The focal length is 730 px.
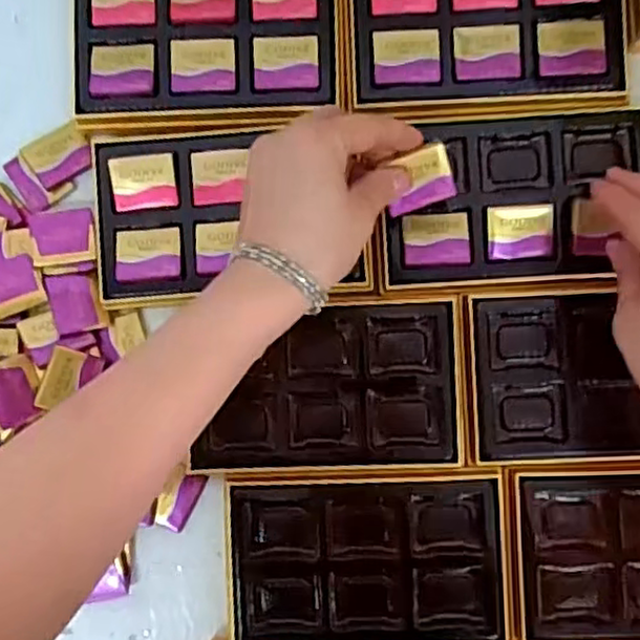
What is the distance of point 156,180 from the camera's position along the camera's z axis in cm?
44.1

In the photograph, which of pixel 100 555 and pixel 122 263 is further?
pixel 122 263

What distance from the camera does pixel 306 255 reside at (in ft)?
1.113

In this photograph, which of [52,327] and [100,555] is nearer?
[100,555]

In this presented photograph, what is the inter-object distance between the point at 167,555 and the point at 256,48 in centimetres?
32.4

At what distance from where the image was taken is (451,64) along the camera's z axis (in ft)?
1.441

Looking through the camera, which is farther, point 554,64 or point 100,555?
point 554,64

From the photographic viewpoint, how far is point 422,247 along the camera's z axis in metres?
0.434

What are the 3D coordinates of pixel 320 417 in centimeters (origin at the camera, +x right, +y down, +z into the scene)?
(0.0, 5.9, 44.1)

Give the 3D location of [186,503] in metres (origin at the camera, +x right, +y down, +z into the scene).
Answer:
(-0.085, 0.117, 0.460)

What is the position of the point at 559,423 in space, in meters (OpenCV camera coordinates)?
(0.141, 0.061, 0.429)

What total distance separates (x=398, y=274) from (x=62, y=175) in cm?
22.4

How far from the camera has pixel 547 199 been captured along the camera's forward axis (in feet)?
1.434

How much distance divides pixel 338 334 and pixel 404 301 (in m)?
0.044

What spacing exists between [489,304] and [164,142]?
0.719 ft

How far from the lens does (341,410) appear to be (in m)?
0.441

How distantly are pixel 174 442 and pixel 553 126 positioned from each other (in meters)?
0.291

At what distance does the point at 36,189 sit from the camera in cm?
47.5

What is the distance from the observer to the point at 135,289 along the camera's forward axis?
440mm

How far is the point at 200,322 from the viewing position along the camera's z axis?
31.6cm

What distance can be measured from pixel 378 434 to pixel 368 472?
2.3 cm
